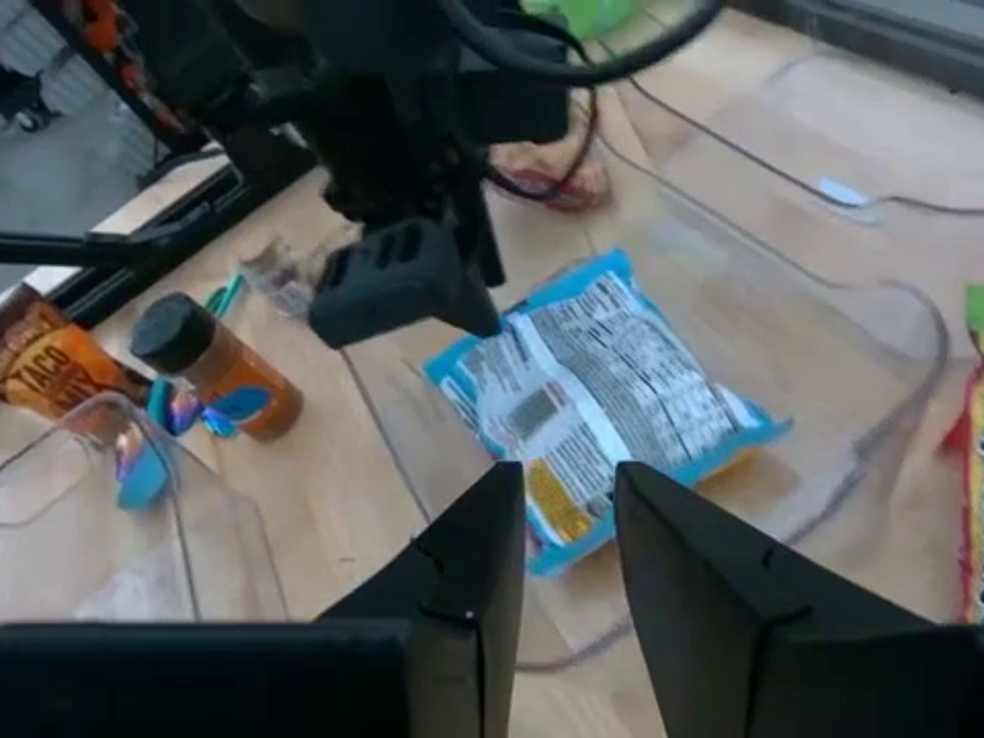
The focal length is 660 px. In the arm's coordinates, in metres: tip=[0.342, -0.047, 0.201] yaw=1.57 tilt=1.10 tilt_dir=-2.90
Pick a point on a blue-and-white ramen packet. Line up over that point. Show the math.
Blue-and-white ramen packet: at (605, 394)
Where the gripper would land: (751, 727)
Gap right in the picture: about -0.026 m
Gap up in the picture: about 0.127 m
Picture right, in the arm's axes = (cos(yaw), sin(yaw)) = (cos(1.57), sin(1.57)) = (0.001, 1.000)
Picture up, in the arm's axes = (-sin(yaw), cos(yaw)) = (-1.000, 0.001)
Move = gap right * picture right + gap up * picture up = -0.026 * (0.001, 1.000) + 0.127 * (-1.000, 0.001) = (-0.127, -0.026) m
Target = tip + move = (0.342, -0.047) + (-0.127, -0.026) = (0.215, -0.073) m
Distance to move = sqrt((-0.127)^2 + (-0.026)^2) = 0.130 m
Lined up before the move (within 0.02 m)? 0.130 >= 0.02, so no
